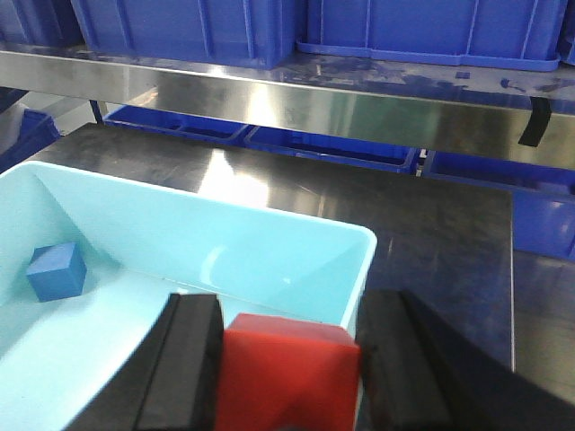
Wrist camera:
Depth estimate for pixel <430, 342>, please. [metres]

0.086

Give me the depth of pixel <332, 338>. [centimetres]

10.5

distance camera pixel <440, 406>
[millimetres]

72

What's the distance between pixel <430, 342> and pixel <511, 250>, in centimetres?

40.5

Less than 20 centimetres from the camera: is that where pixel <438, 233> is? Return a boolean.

false

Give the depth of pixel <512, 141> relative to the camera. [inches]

18.7

